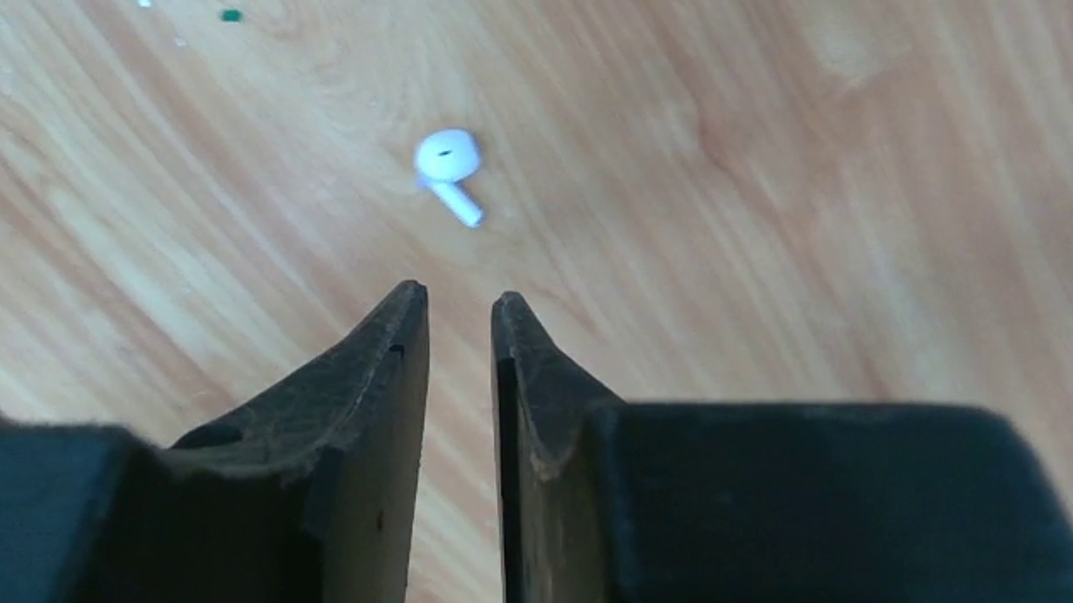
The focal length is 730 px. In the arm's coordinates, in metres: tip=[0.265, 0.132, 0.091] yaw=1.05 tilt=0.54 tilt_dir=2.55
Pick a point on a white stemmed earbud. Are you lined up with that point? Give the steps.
White stemmed earbud: pixel (447, 157)
Where the gripper would land: (459, 188)
Error right in the picture ≈ -0.003 m
Error up in the picture ≈ 0.010 m
Picture right, in the arm's axes = (cos(yaw), sin(yaw)) = (cos(1.05), sin(1.05)) = (0.498, 0.867)
Picture up, in the arm's axes = (-sin(yaw), cos(yaw)) = (-0.867, 0.498)
Move = error right * picture right + error up * picture up = -0.003 * (0.498, 0.867) + 0.010 * (-0.867, 0.498) = (-0.010, 0.002) m
Goal = tip + move = (0.265, 0.132) + (-0.010, 0.002) = (0.255, 0.134) m
Distance to move = sqrt((-0.010)^2 + 0.002^2) = 0.010 m
Lined up (within 0.02 m)? 0.010 < 0.02, so yes
